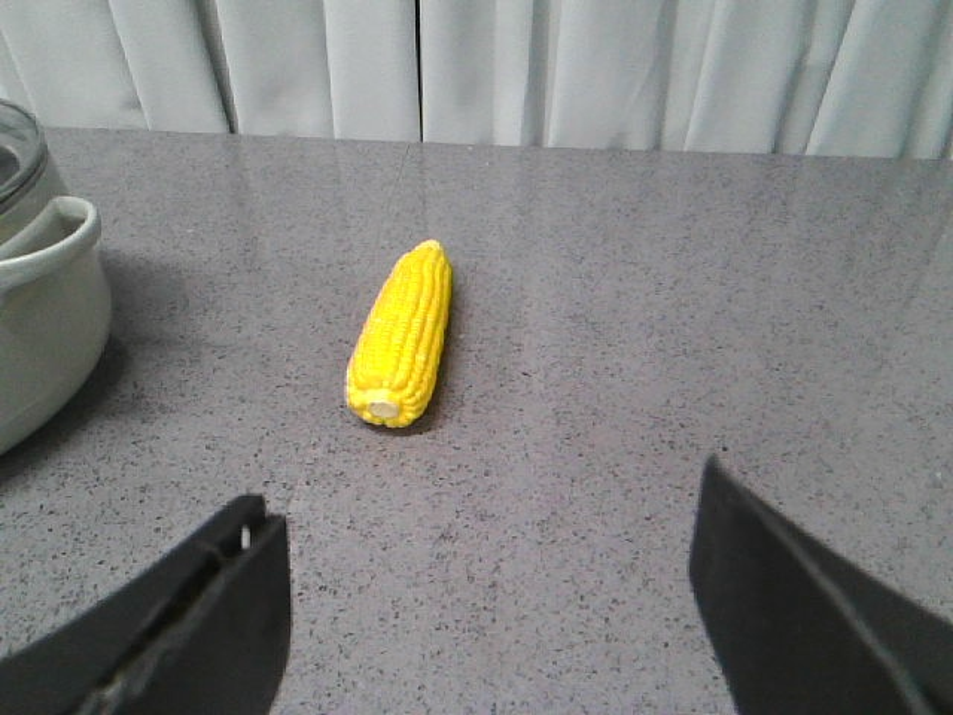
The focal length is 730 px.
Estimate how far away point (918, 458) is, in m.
0.417
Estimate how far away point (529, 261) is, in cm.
57.8
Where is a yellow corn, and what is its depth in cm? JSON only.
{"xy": [395, 361], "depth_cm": 40.7}
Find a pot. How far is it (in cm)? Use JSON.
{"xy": [54, 289], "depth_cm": 38.7}
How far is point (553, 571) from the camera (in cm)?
35.5
